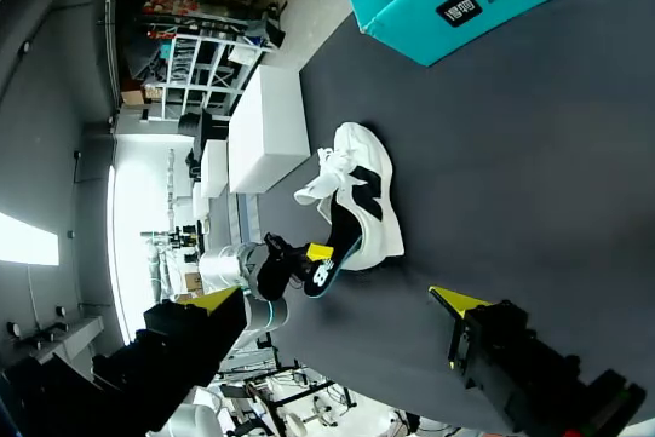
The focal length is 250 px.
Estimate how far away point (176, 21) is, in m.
2.126
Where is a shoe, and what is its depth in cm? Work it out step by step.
Location: (351, 188)
Opposite edges: (330, 149), (377, 263)
Size in pixels = sqrt((377 - 330)**2 + (263 - 149)**2) = 123 px
Physical size ~ 22.6 cm
Depth = focal length * physical size / size in pixels = 250 * 22.6 / 123 = 45.9 cm
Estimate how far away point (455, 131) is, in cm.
35.6
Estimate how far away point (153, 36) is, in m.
2.052
